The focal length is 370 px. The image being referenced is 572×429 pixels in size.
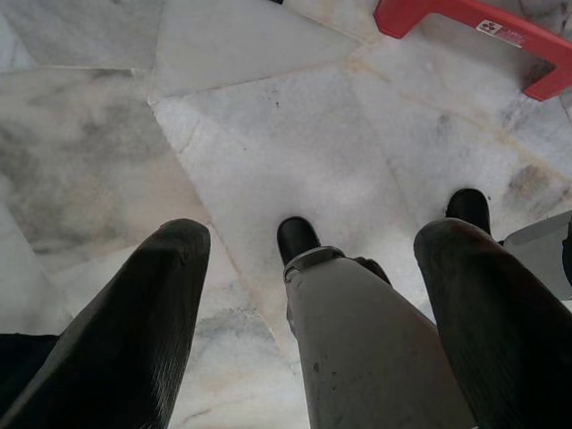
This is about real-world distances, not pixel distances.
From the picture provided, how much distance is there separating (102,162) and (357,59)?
1.530ft

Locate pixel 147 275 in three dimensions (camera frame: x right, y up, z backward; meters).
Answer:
(-0.027, -0.012, -0.069)

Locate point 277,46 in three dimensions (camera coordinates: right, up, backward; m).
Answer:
(-0.021, 0.280, -0.601)

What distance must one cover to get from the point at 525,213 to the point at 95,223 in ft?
2.475

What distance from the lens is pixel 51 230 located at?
63.1 centimetres

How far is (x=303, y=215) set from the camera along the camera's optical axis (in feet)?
2.069

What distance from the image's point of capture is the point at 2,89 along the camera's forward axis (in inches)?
23.97

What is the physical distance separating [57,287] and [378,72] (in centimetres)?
66.9

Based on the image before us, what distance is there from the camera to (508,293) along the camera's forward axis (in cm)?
6.7

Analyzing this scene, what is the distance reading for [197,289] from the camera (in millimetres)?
93

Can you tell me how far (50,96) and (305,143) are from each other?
437 millimetres

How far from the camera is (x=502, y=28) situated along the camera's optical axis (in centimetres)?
48.2

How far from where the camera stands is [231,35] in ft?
1.964

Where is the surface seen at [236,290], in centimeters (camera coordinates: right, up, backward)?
(-9.4, -13.4, -64.1)

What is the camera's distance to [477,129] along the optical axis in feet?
2.034

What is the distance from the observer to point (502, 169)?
2.062 feet

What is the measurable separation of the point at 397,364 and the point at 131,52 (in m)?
0.656

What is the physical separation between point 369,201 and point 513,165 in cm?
25.7
